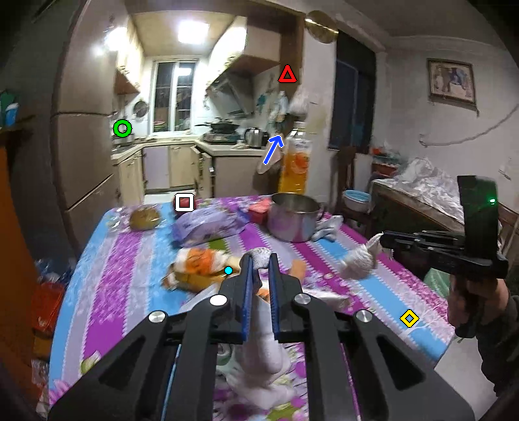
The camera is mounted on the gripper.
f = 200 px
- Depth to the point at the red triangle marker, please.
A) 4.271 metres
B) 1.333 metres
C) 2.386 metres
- B)
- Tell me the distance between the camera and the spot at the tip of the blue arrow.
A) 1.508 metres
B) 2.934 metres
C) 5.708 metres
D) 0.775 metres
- A)
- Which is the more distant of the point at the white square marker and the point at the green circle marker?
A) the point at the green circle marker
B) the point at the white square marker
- A)
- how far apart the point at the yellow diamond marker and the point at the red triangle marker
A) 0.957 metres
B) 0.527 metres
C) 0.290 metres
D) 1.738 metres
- D)
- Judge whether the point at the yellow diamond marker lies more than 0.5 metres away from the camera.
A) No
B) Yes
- A)
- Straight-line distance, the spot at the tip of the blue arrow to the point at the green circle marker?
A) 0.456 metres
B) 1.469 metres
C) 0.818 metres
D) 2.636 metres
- D)
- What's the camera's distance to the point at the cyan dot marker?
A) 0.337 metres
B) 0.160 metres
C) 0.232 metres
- A)
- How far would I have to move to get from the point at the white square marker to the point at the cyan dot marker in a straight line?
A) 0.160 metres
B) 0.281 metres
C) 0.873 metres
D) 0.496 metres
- B)
